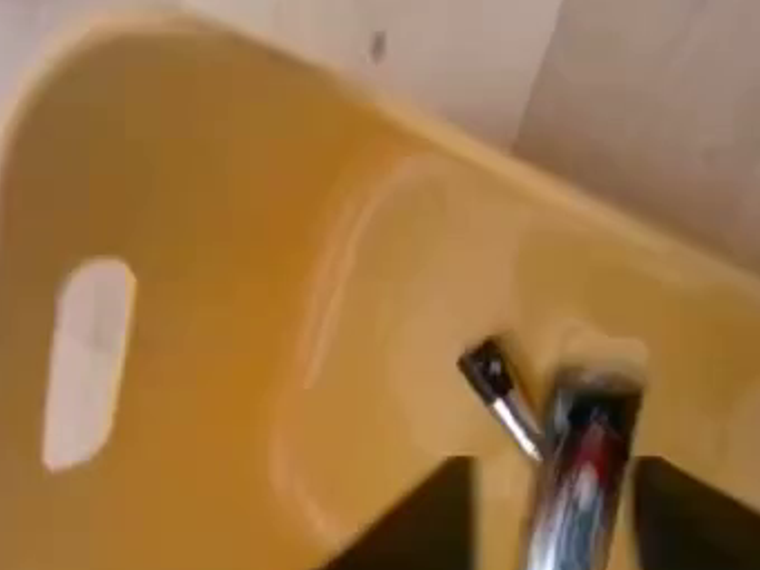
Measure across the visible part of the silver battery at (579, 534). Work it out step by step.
Real size ≈ 1.3 cm
Edge pixels: (529, 524), (611, 541)
Apparent size = √((611 - 529)² + (541 - 524)²) = 84 px
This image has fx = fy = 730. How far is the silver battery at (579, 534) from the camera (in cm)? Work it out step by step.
Depth = focal length · real size / apparent size = 730 · 1.3 / 84 = 11.3 cm
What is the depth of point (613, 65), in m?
0.14
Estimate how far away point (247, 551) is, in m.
0.19
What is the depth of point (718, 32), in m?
0.14
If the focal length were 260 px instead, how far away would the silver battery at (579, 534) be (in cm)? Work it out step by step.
Depth = focal length · real size / apparent size = 260 · 1.3 / 84 = 4.0 cm
